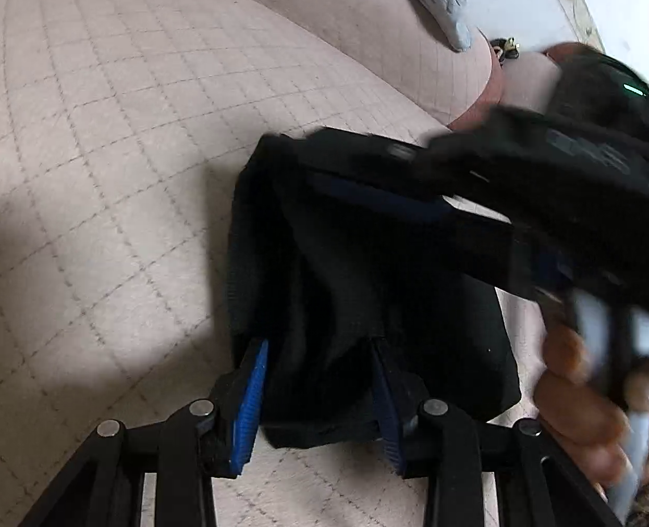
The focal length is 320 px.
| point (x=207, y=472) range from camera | 2.3 in |
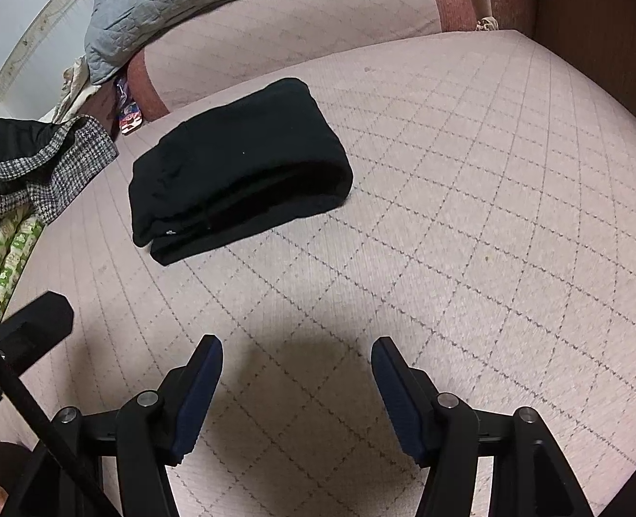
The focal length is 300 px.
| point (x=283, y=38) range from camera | 18.1 in |
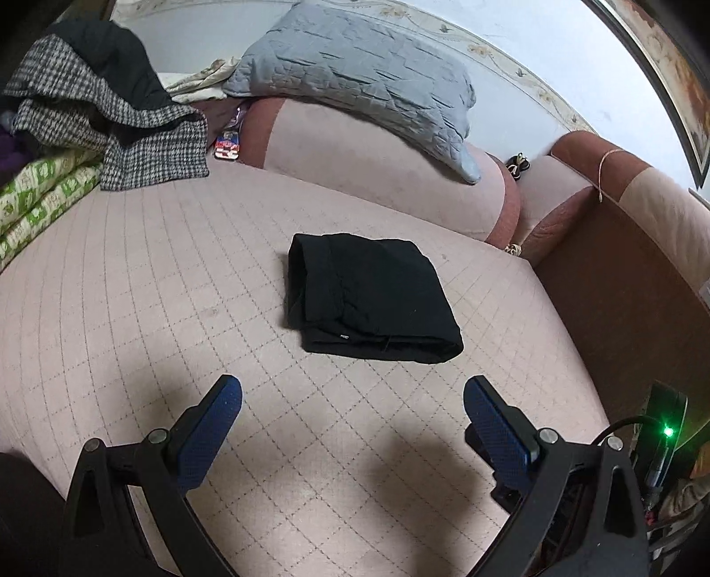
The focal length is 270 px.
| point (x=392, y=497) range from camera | 7.7 in |
